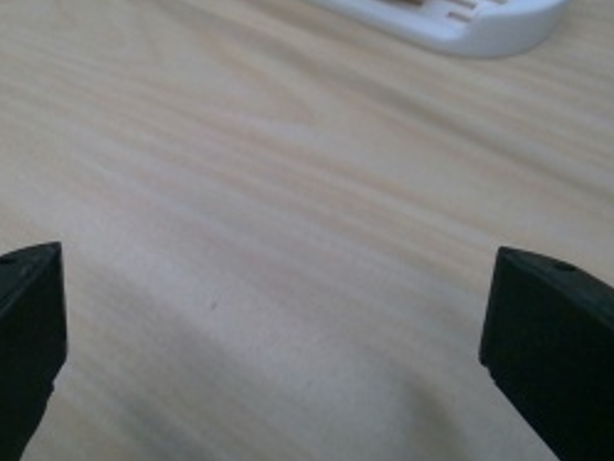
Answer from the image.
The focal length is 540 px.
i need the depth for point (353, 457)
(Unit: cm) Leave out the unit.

11.1

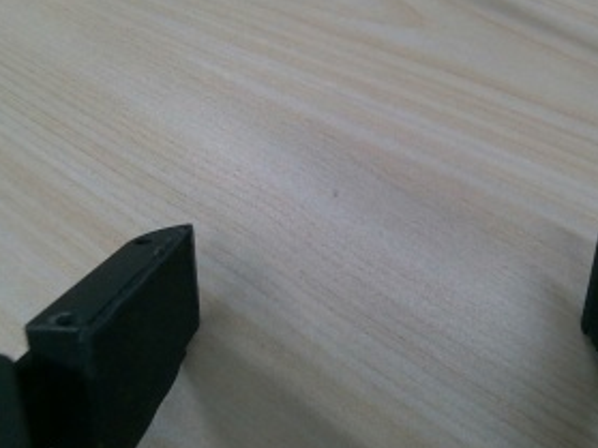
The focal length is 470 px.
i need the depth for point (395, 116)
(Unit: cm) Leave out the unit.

12.5

